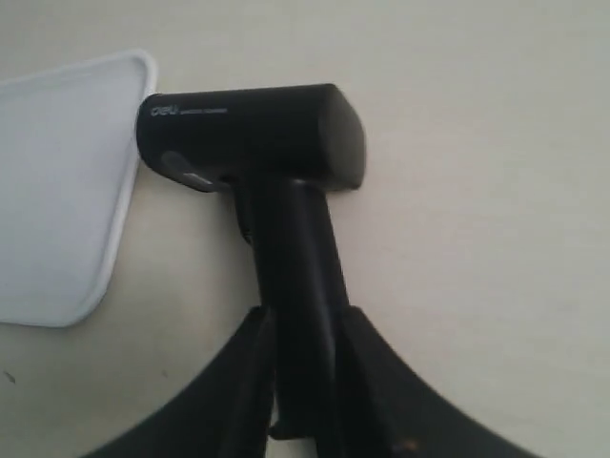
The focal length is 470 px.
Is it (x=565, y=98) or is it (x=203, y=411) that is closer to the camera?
(x=203, y=411)

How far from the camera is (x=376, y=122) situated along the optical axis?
0.802ft

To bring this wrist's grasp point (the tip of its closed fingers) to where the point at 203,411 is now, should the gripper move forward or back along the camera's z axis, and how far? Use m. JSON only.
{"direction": "back", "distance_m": 0.044}

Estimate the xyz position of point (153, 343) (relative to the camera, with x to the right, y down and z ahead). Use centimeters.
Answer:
(-8.2, 7.3, 25.7)

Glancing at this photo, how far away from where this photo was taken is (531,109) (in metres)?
0.213

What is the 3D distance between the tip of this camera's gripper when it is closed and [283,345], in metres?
0.070

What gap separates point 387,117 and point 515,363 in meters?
0.128

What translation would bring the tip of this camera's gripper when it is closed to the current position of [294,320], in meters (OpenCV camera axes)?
(-0.003, 0.012, 0.067)

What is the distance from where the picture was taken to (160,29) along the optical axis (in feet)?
1.137

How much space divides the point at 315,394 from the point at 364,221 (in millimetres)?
85

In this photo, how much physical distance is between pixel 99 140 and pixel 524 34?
0.274 metres

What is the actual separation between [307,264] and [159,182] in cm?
14.4

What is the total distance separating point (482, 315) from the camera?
193mm

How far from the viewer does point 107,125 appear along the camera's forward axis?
336 mm

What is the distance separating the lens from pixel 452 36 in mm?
243

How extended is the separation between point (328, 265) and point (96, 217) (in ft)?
0.613

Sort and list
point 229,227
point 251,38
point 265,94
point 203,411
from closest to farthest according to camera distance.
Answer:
point 203,411
point 265,94
point 229,227
point 251,38

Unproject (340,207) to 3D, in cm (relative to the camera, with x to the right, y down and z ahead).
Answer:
(1.9, -0.1, 23.6)

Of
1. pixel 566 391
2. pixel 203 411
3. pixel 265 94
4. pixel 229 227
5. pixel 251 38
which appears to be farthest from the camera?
pixel 251 38

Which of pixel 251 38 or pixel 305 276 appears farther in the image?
pixel 251 38

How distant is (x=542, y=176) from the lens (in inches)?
7.95

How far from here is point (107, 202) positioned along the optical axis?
31.0 centimetres

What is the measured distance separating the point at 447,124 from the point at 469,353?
0.106 metres

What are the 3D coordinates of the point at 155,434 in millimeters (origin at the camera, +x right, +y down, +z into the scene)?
(-21, 32, 68)

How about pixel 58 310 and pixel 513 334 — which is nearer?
pixel 513 334

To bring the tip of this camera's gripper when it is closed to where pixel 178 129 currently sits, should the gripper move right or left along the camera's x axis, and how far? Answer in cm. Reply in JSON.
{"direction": "left", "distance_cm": 5.6}

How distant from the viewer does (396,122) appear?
0.240 metres
